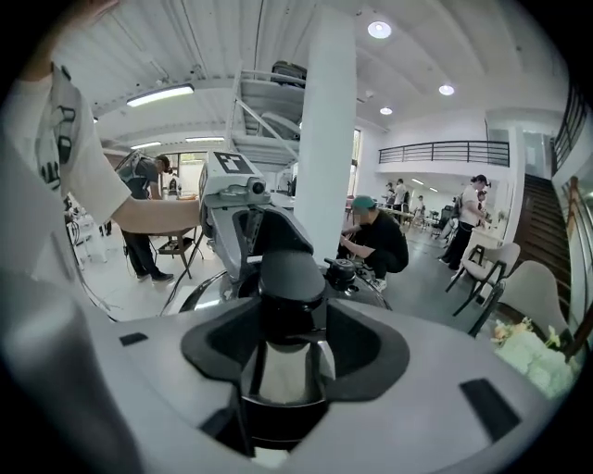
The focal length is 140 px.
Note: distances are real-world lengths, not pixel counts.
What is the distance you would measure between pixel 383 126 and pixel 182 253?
26.290ft

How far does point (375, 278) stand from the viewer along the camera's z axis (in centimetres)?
120.5

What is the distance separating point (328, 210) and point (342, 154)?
0.313 m

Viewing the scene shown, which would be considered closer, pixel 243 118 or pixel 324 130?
pixel 324 130

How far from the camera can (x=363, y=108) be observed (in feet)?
13.684

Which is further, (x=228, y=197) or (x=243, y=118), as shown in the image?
(x=243, y=118)

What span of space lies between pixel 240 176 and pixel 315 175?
0.565 metres

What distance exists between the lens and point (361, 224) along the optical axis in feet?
4.067

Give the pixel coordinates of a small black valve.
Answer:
[342, 271]

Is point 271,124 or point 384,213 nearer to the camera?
point 271,124

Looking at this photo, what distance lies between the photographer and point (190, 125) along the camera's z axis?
9.077ft

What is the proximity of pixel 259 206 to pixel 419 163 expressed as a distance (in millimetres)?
6437

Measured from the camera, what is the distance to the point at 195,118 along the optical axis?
2496 mm

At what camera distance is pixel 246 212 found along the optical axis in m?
0.179

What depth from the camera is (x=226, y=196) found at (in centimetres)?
17.1

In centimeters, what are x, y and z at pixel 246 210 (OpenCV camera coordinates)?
(-6.5, -2.9, 18.1)

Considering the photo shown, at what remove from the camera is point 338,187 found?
717 mm

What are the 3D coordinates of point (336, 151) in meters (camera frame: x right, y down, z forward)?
(0.214, -0.420, 0.651)
